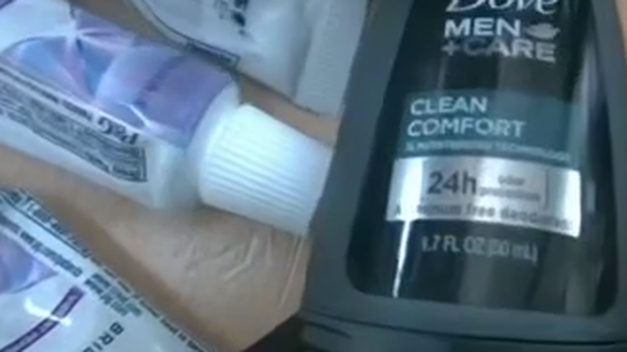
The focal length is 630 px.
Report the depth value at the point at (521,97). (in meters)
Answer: 0.078 m.
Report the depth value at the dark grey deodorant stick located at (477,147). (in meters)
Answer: 0.077 m.
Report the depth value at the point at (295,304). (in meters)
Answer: 0.111 m.
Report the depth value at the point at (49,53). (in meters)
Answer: 0.100 m.
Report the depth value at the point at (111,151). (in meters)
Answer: 0.102 m.
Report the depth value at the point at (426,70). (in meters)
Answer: 0.083 m.
